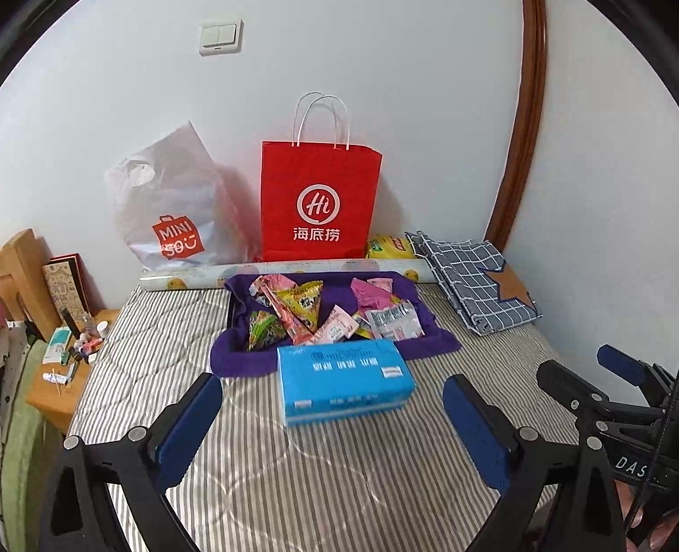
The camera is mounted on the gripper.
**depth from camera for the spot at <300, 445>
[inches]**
around 10.3in

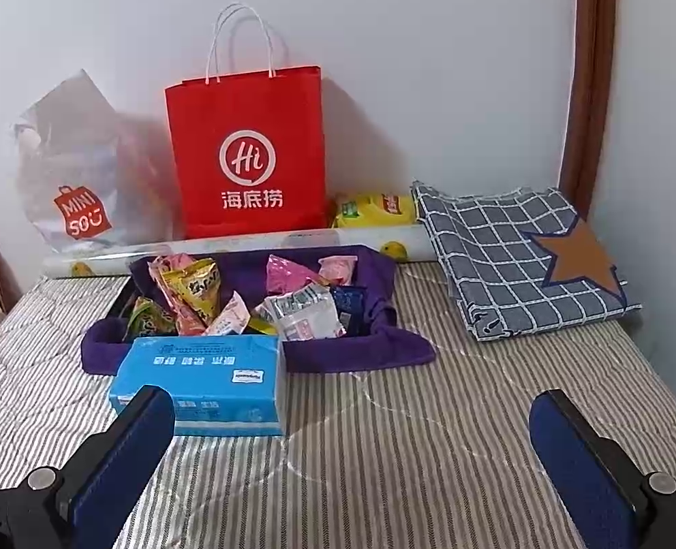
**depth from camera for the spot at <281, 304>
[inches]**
around 16.9in

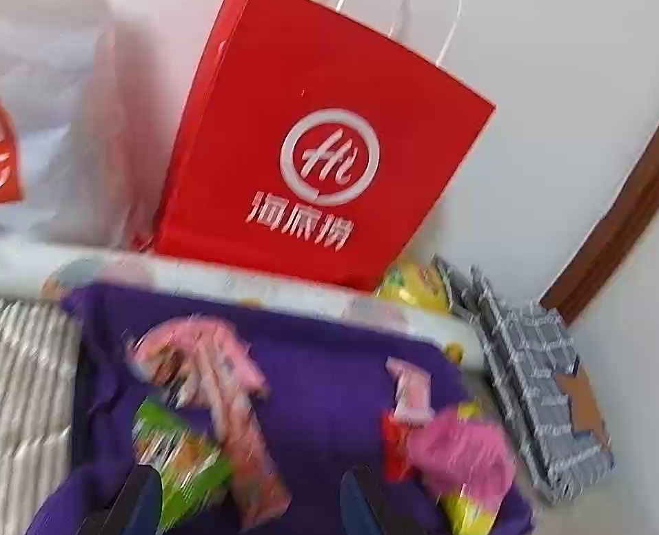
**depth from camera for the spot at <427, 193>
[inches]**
around 15.3in

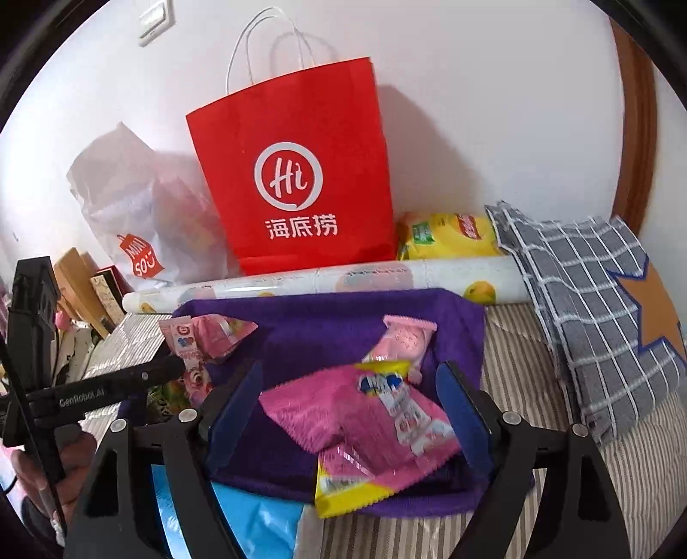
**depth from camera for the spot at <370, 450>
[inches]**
around 4.8in

